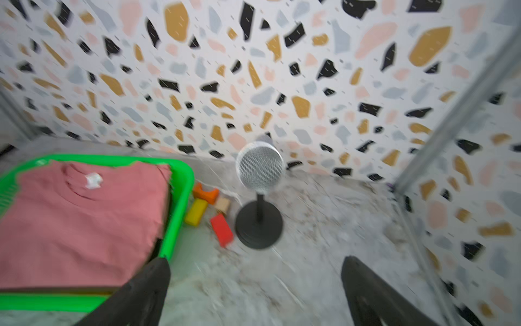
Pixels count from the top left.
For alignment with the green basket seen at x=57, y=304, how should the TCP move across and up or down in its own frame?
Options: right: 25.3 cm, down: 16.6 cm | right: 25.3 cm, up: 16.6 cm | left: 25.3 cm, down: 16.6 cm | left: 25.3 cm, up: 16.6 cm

left: 25.3 cm, down: 16.6 cm

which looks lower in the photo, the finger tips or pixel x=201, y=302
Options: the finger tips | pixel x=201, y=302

pixel x=201, y=302

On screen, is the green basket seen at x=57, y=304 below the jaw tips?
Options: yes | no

yes

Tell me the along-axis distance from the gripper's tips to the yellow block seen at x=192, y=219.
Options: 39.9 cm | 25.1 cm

25.1 cm

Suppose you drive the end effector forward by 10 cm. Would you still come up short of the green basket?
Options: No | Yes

No

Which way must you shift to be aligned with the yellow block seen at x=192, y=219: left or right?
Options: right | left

left

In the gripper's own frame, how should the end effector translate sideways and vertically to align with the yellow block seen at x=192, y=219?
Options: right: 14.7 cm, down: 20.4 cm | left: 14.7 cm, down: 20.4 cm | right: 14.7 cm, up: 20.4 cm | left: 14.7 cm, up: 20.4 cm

left: 14.7 cm, down: 20.4 cm

